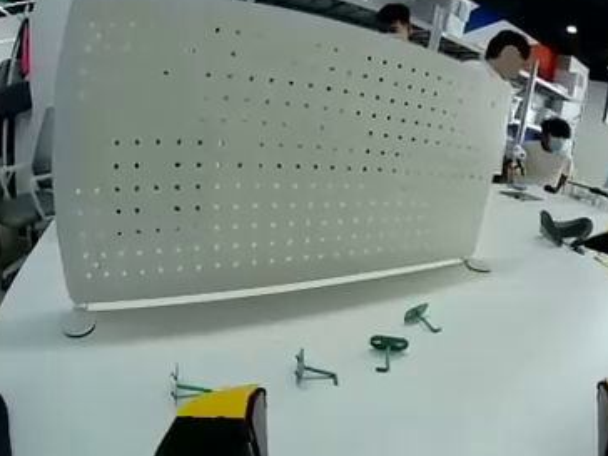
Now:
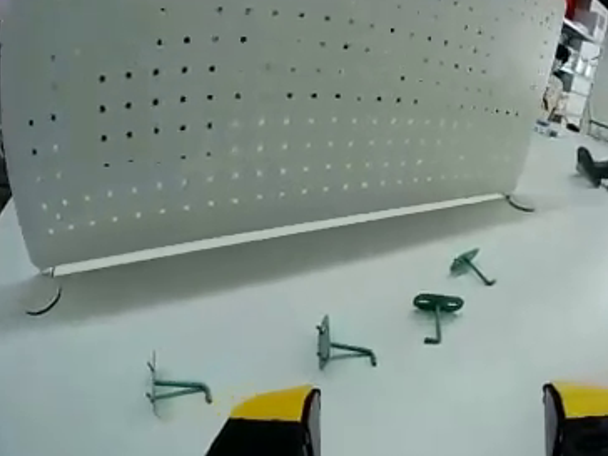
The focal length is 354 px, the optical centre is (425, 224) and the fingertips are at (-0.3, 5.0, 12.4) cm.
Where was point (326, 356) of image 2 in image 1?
[301, 376]
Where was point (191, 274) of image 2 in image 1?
[196, 318]
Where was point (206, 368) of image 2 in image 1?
[213, 380]
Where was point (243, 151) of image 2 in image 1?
[236, 227]
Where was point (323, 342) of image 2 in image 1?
[299, 366]
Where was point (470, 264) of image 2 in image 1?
[420, 316]
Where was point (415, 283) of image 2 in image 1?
[373, 329]
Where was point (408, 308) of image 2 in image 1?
[366, 347]
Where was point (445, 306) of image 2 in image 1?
[394, 346]
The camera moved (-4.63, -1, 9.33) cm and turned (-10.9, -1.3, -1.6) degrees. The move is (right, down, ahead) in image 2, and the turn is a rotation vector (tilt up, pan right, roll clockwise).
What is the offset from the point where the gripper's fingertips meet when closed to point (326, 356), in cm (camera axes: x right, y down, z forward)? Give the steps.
Match in image 1: (301, 376)
Lens distortion: too large to triangulate
Depth: about 22.8 cm
Right of the camera: about -6.9 cm
Down from the camera: about 9.2 cm
From the fingertips = (right, down, depth) - fingertips = (-6.9, 9.2, 22.8) - (-0.3, 5.0, 12.4) = (-6.6, 4.2, 10.4) cm
Between the fingers? no
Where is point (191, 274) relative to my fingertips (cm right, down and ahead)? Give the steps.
Match in image 1: (196, 318)
Lens distortion: too large to triangulate
Depth: about 27.4 cm
Right of the camera: about -21.8 cm
Down from the camera: about 4.7 cm
From the fingertips = (right, down, depth) - fingertips = (-21.8, 4.7, 27.4) - (-0.3, 5.0, 12.4) = (-21.5, -0.3, 15.0) cm
Between the fingers? no
